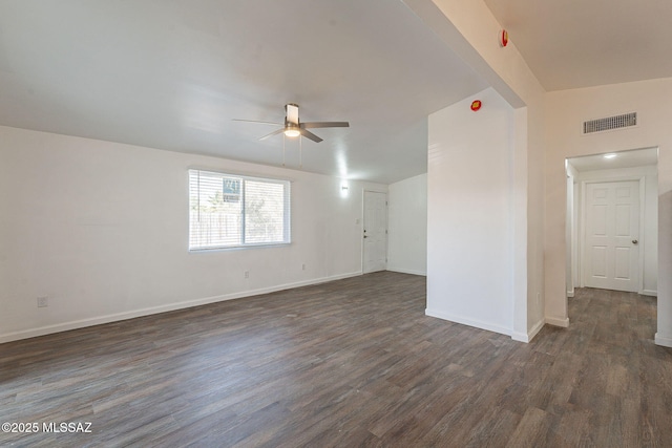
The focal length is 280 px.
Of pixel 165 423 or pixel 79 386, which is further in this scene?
pixel 79 386

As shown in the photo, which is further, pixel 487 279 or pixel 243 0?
pixel 487 279

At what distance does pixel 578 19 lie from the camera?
222 cm

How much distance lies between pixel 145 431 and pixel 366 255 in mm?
5945

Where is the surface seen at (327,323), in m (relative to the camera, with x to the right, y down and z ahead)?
(-0.12, 1.31, 3.71)

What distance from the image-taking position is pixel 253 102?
3.14 meters

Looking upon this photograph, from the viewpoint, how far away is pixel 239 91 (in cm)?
293

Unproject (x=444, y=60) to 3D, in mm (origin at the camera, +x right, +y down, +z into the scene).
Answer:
(1064, -1603, 2754)

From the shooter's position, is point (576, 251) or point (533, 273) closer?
point (533, 273)

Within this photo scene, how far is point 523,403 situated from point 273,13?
3.39 m

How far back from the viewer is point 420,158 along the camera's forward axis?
589 centimetres

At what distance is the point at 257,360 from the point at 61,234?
295 centimetres

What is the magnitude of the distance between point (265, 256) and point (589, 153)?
16.5ft

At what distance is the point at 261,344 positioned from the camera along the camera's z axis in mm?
3074

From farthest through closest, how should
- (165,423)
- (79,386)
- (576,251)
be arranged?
1. (576,251)
2. (79,386)
3. (165,423)

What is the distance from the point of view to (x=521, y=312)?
10.3 ft

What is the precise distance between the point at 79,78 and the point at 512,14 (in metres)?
3.70

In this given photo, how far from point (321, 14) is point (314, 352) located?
118 inches

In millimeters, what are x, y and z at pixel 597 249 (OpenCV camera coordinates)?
(5164, 497, 5547)

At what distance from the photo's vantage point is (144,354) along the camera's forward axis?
2.86 m

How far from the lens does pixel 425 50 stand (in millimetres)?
2582

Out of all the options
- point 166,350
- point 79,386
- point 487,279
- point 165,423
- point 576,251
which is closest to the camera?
point 165,423

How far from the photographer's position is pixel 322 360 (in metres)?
2.72
